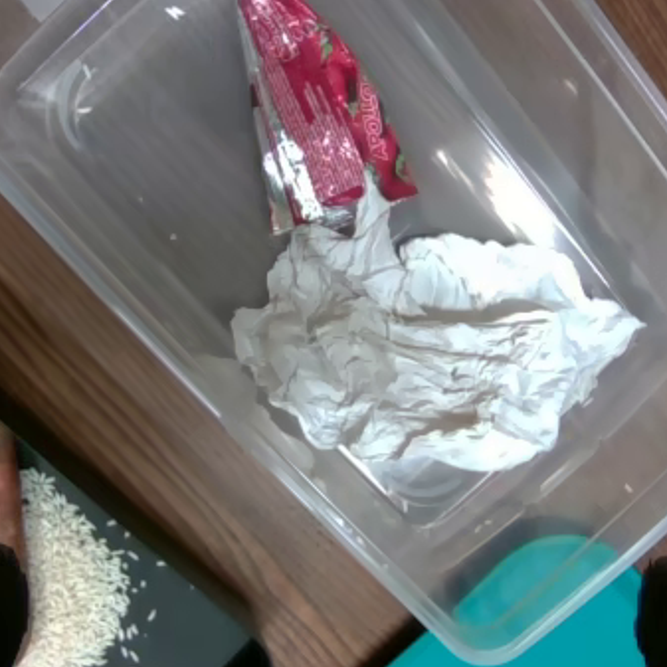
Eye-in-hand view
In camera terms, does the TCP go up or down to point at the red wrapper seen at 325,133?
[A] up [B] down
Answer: A
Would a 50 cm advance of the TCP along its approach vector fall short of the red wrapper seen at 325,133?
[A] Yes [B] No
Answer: B
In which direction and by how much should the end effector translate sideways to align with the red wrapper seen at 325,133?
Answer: left 0.4 cm
